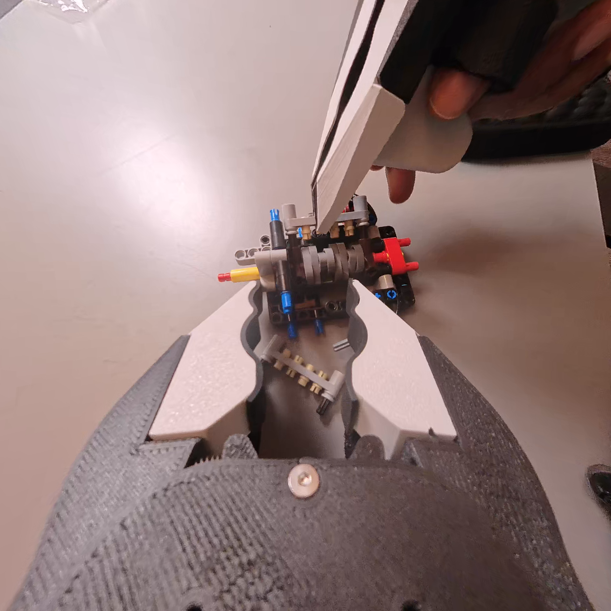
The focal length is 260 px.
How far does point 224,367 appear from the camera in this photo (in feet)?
0.262

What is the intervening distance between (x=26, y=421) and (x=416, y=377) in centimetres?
19.3

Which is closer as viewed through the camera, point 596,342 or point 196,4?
point 596,342

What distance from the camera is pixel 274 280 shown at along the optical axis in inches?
5.35

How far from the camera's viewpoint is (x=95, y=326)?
153mm

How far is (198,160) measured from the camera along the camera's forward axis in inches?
7.89

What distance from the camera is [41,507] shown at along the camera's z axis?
4.81 inches

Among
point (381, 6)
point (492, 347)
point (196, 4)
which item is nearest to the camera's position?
point (381, 6)

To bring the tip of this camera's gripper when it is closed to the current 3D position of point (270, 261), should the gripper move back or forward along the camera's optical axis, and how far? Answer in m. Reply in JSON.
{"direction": "back", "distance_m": 0.025}

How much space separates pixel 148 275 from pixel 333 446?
0.153 metres

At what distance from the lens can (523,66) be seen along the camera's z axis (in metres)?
0.087

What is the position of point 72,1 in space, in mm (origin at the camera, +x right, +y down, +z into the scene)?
(-235, -306, 258)

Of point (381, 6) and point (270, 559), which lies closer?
point (270, 559)

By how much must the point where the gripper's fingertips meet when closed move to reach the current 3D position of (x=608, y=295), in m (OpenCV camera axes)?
(0.201, 0.008, 0.017)

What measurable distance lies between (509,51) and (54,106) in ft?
1.045

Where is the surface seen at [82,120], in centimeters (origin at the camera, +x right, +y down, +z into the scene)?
(-18.4, -15.3, 21.1)

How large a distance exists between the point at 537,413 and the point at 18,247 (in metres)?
0.335

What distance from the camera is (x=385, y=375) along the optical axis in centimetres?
7.8

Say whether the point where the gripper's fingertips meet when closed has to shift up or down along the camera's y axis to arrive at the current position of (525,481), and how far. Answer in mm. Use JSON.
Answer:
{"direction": "down", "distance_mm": 51}

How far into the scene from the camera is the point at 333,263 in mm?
136

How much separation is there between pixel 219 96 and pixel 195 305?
7.73 inches

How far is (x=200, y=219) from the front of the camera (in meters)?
0.182

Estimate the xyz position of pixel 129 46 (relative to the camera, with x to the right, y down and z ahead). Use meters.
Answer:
(-0.169, -0.248, 0.246)

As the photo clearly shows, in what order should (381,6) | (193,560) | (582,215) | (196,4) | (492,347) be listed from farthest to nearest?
(196,4), (582,215), (492,347), (381,6), (193,560)

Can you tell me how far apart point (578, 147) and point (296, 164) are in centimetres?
23.2

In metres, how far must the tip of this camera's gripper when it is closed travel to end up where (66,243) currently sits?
0.163

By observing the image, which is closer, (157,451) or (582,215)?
(157,451)
